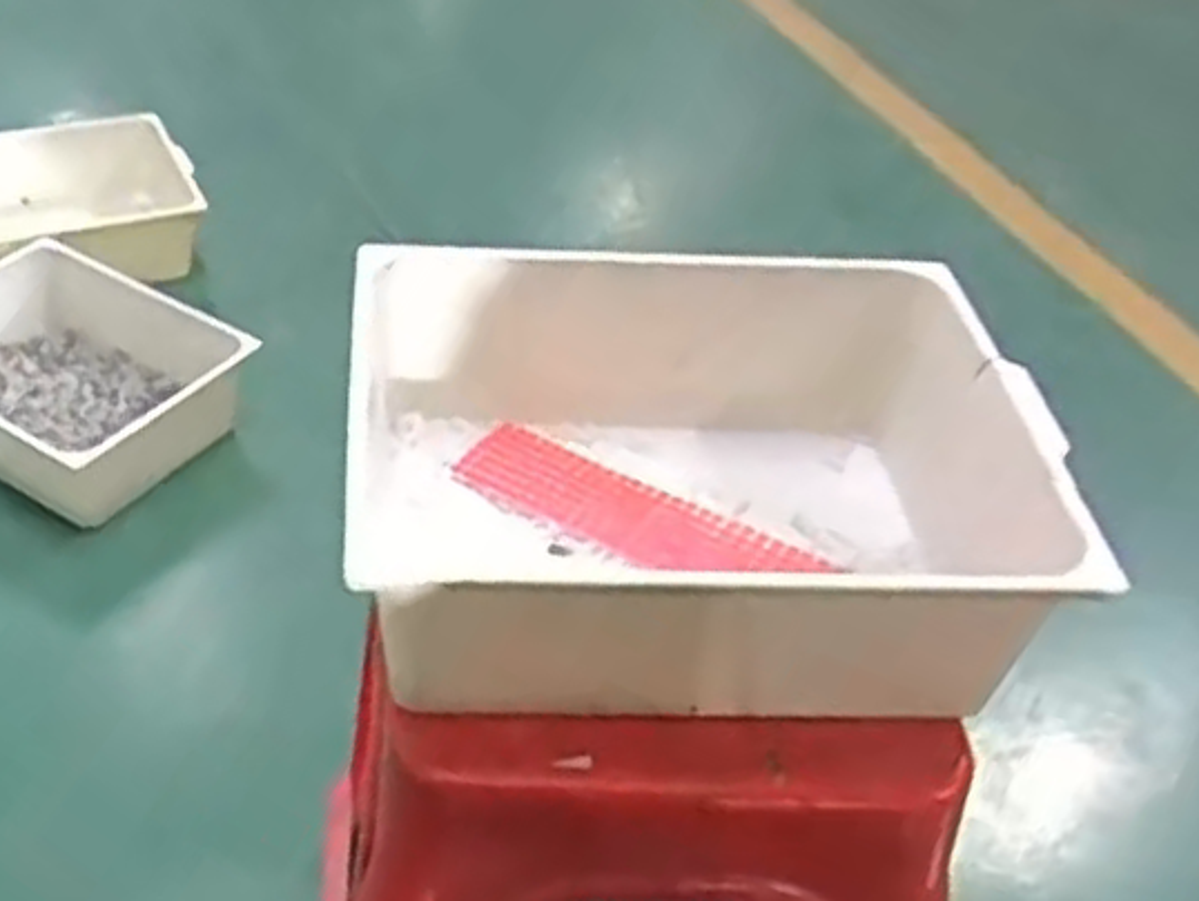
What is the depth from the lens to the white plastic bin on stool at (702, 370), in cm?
78.2
